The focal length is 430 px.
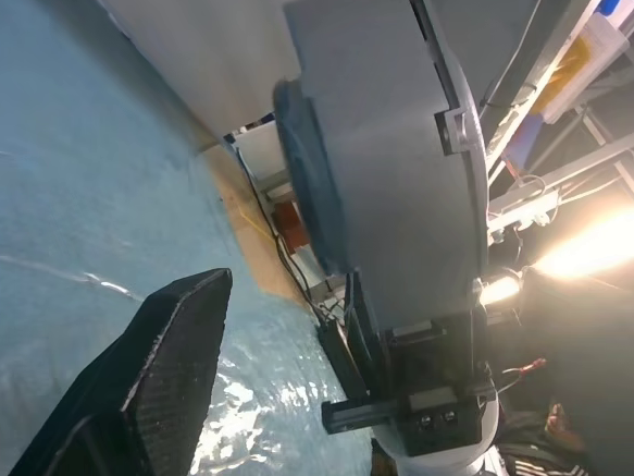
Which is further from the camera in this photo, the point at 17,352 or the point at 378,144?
the point at 17,352

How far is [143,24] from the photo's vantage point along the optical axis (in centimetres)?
62.2

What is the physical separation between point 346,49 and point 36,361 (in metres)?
0.172

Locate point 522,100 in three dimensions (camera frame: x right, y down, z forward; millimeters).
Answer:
(259, -172, 526)

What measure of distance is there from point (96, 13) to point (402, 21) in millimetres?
581

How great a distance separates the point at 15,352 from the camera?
166 millimetres

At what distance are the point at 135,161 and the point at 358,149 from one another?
0.367 metres

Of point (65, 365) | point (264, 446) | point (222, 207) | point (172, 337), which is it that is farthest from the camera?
point (222, 207)

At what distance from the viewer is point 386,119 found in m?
0.085

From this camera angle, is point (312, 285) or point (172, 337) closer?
point (172, 337)

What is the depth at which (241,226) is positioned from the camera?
0.746m

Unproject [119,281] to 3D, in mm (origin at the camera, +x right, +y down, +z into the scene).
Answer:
(-124, 28, 268)

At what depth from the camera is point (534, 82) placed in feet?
1.616

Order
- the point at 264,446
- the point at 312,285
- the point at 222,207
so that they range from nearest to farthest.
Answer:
1. the point at 264,446
2. the point at 222,207
3. the point at 312,285

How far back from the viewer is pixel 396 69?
8.6 centimetres

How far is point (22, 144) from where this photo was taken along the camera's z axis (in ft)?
0.789

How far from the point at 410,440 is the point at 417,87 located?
0.132 metres

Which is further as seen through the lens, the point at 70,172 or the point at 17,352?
the point at 70,172

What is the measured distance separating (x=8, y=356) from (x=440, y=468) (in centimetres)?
18.5

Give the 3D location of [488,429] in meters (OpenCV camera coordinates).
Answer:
(0.071, 0.080, 0.173)

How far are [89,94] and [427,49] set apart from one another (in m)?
0.376

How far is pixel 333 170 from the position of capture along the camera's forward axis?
3.41 inches

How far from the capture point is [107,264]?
0.867 feet
